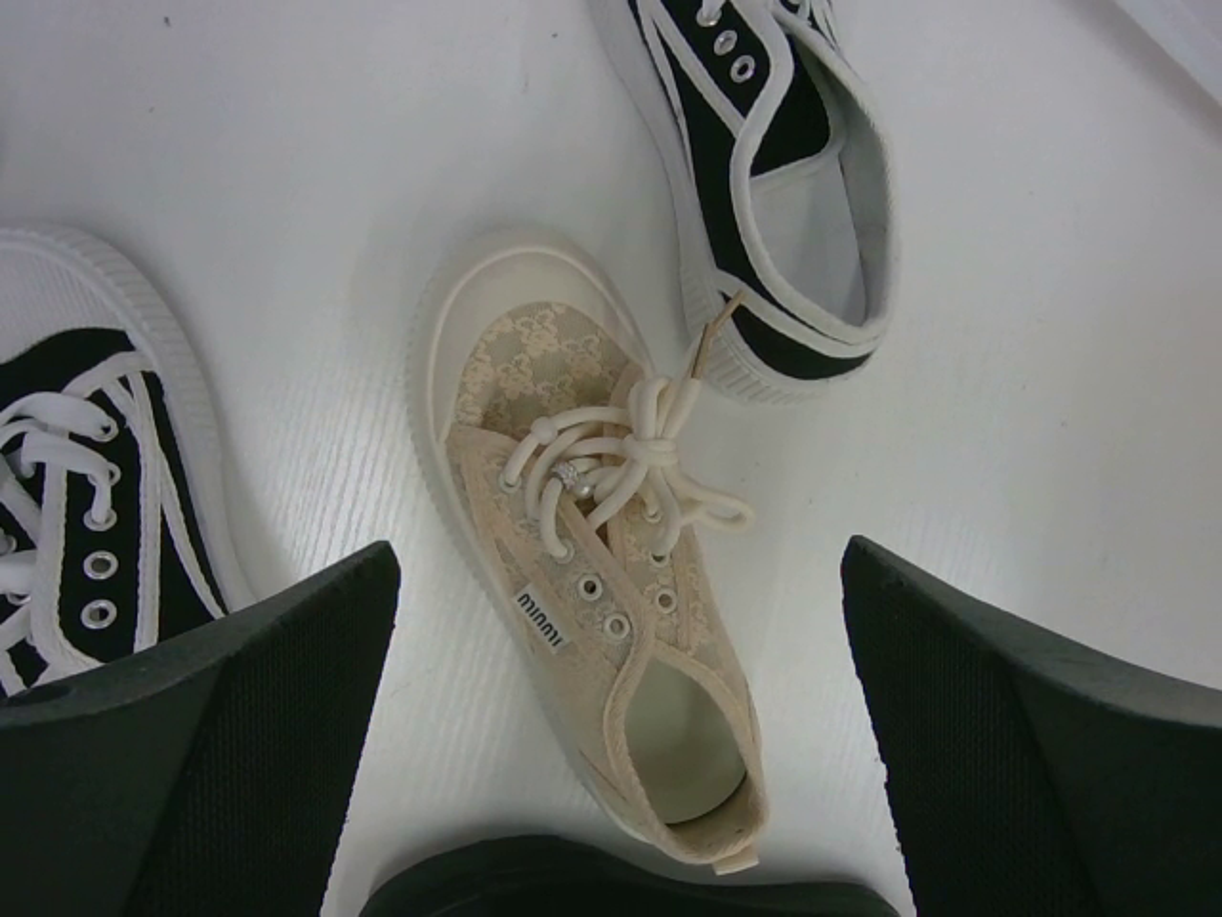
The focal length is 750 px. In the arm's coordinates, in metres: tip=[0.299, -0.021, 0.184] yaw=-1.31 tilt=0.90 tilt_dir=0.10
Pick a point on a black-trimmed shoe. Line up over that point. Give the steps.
Black-trimmed shoe: at (117, 549)
Going straight down, the gripper lands at: (552, 517)
Error right in the picture: about -0.139 m
Error up in the picture: about -0.008 m
Picture right, in the arm's axes = (cos(yaw), sin(yaw)) = (cos(-1.31), sin(-1.31)) = (0.258, -0.966)
Picture up, in the arm's axes = (-sin(yaw), cos(yaw)) = (0.966, 0.258)
Move = error right * picture right + error up * picture up = -0.139 * (0.258, -0.966) + (-0.008) * (0.966, 0.258) = (-0.044, 0.132) m
New position = tip + move = (0.299, -0.021) + (-0.044, 0.132) = (0.255, 0.111) m
Length of the move = sqrt((-0.044)^2 + 0.132^2) = 0.139 m
Already lined up (within 0.02 m)? 0.139 >= 0.02, so no
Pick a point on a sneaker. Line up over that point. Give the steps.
Sneaker: at (545, 419)
Going straight down, the gripper lands at: (552, 517)
Error right in the picture: about -0.002 m
Error up in the picture: about 0.034 m
Picture right, in the arm's axes = (cos(yaw), sin(yaw)) = (cos(-1.31), sin(-1.31)) = (0.258, -0.966)
Picture up, in the arm's axes = (-sin(yaw), cos(yaw)) = (0.966, 0.258)
Move = error right * picture right + error up * picture up = -0.002 * (0.258, -0.966) + 0.034 * (0.966, 0.258) = (0.032, 0.011) m
New position = tip + move = (0.299, -0.021) + (0.032, 0.011) = (0.331, -0.010) m
Length of the move = sqrt(0.032^2 + 0.011^2) = 0.034 m
Already lined up (within 0.02 m)? 0.034 >= 0.02, so no
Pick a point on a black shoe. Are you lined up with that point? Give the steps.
Black shoe: at (506, 877)
Going straight down, the gripper lands at: (552, 517)
Error right in the picture: about -0.015 m
Error up in the picture: about -0.148 m
Picture right, in the arm's axes = (cos(yaw), sin(yaw)) = (cos(-1.31), sin(-1.31)) = (0.258, -0.966)
Picture up, in the arm's axes = (-sin(yaw), cos(yaw)) = (0.966, 0.258)
Move = error right * picture right + error up * picture up = -0.015 * (0.258, -0.966) + (-0.148) * (0.966, 0.258) = (-0.147, -0.024) m
New position = tip + move = (0.299, -0.021) + (-0.147, -0.024) = (0.152, -0.045) m
Length of the move = sqrt((-0.147)^2 + (-0.024)^2) = 0.149 m
Lined up (within 0.02 m)? 0.149 >= 0.02, so no
